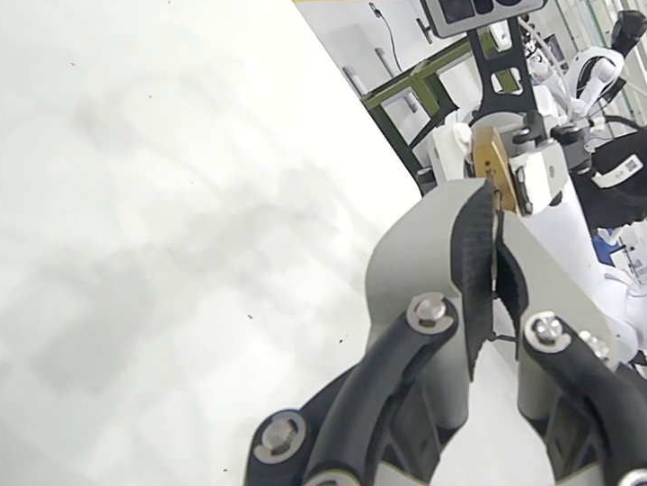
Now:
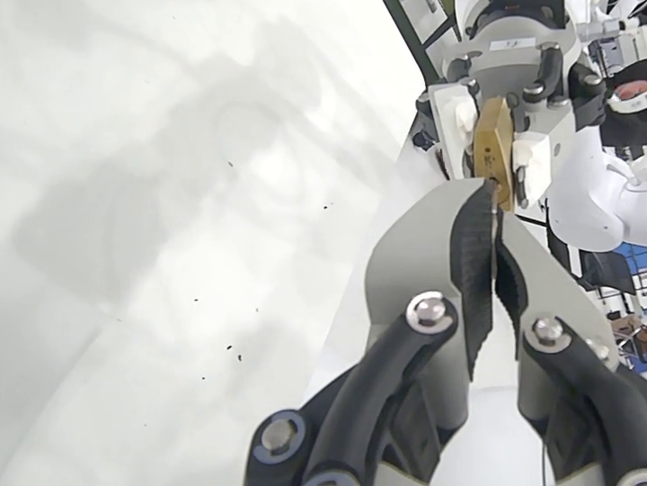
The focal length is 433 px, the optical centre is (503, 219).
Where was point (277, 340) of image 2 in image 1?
hidden
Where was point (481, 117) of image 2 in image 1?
moved
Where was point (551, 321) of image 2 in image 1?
on the gripper
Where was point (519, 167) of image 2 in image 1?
moved
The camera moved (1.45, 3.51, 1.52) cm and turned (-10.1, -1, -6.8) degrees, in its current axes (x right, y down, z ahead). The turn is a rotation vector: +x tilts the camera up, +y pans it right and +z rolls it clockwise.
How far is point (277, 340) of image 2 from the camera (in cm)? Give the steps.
Same point in image 1: hidden, so can't triangulate
Depth by eye ≈ 29.3 cm
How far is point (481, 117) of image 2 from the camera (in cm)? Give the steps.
Same point in image 1: it moved, so can't triangulate
Depth by eye ≈ 15.6 cm
